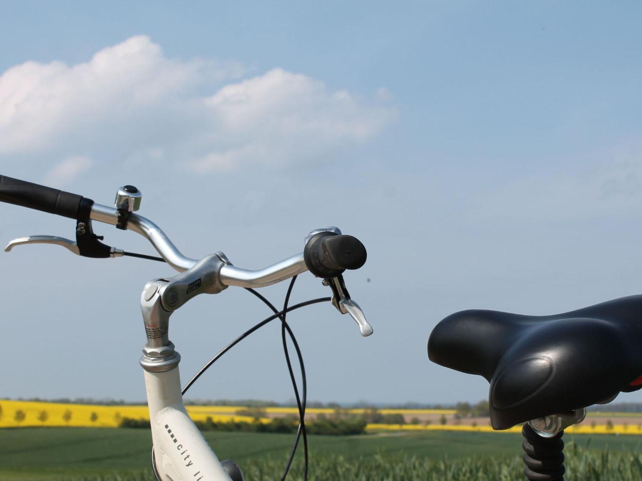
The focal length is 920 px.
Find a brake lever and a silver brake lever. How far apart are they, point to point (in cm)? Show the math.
Brake lever: at (70, 245), depth ≈ 106.7 cm
Silver brake lever: at (44, 240), depth ≈ 105.6 cm
Gap in the image plane ≈ 2.7 cm
Depth gap = 106.7 - 105.6 = 1.1 cm
Total distance = √(gap in the image plane² + depth gap²) = √(2.7² + 1.1²) = 2.9 cm
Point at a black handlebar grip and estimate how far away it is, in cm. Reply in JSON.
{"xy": [333, 254], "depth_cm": 85.7}
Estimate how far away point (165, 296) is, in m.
0.93
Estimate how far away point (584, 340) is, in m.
0.85
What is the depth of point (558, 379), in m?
0.84
